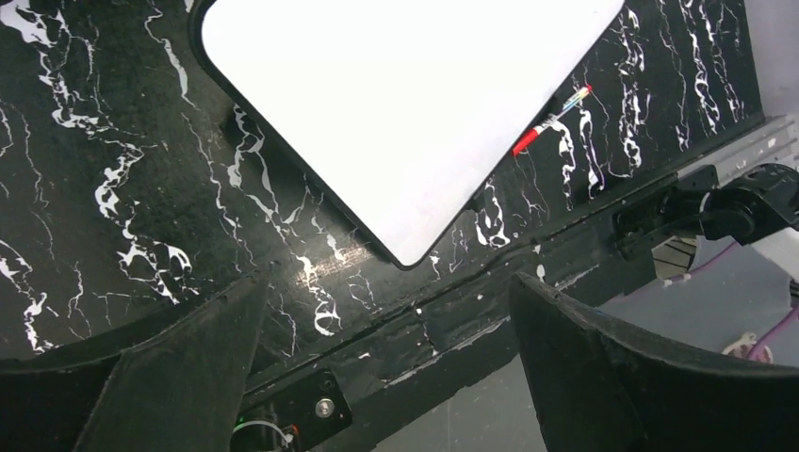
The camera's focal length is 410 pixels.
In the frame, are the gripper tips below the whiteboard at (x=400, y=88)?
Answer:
yes
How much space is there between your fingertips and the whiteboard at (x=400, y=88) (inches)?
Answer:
7.4
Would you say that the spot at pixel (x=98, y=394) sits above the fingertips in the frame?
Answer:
no
